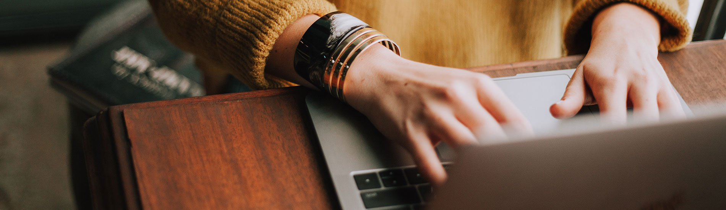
The gold bangle bracelet at pixel (350, 56) appears at a camera distance of 16.6 inches.
From the lens, the bracelet at pixel (334, 50) is about 16.5 inches away.
Judging by eye, the spot at (357, 86) is 16.3 inches from the camera.
